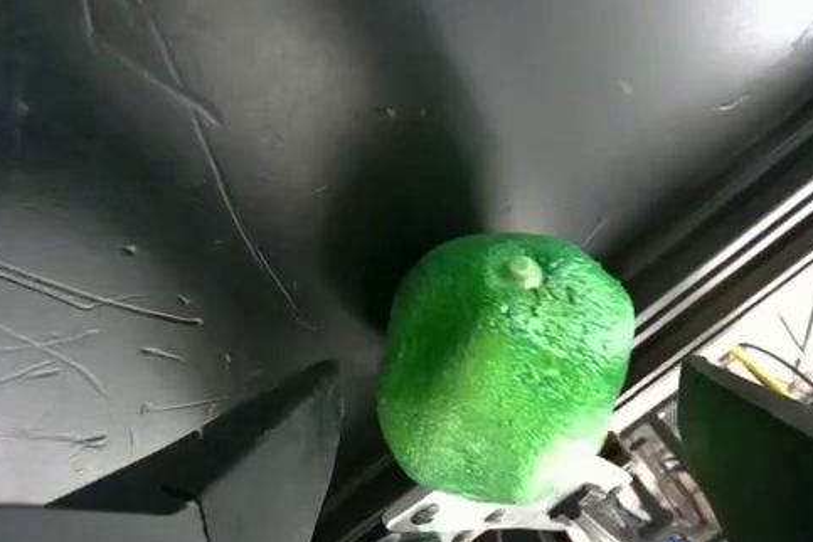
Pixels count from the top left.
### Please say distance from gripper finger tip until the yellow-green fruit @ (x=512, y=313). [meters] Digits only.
0.02

